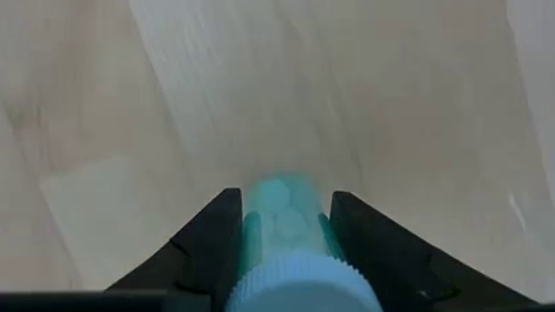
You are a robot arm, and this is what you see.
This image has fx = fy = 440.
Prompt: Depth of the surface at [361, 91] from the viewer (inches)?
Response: 4.7 inches

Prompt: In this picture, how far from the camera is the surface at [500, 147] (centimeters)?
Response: 12.1 centimeters

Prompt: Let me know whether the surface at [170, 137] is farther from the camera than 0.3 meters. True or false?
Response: false

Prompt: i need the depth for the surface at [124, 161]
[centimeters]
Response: 12.7 centimeters

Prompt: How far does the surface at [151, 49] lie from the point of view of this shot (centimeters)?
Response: 11.8 centimeters

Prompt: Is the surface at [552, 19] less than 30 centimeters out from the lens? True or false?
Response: true

